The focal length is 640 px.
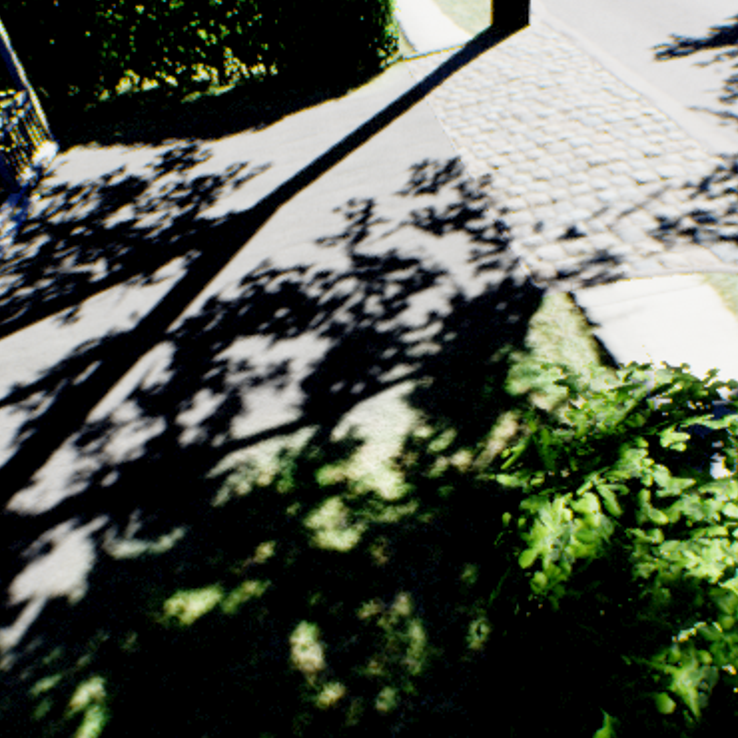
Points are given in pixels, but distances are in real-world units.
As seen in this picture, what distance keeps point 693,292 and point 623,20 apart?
10.8m

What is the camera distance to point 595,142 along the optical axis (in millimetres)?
10019

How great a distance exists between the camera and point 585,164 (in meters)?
9.50

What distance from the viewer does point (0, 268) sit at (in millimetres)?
9890

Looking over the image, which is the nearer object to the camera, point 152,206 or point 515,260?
point 515,260

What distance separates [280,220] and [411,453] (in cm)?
531

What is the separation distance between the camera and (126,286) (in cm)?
886

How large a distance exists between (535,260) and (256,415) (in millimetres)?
3866

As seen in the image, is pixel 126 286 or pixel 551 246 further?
pixel 126 286

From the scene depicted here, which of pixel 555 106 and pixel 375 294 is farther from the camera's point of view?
pixel 555 106

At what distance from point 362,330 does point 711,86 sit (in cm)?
813

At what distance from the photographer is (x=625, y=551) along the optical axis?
215 cm

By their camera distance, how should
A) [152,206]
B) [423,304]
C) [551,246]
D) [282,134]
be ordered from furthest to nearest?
[282,134] > [152,206] > [551,246] > [423,304]

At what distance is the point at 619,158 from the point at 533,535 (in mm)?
8596

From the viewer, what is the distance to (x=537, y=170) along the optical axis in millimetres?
9660

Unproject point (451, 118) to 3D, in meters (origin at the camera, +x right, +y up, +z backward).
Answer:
(1.45, 4.36, -11.88)

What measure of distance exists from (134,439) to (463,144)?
7404mm

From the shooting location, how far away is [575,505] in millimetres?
2204

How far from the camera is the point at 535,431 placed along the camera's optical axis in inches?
102

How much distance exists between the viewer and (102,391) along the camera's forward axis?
703 cm

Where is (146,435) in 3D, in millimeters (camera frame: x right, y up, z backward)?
(-2242, -693, -6346)

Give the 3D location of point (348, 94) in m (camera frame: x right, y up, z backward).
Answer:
(-0.45, 5.58, -13.89)

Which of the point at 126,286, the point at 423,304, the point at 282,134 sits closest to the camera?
the point at 423,304
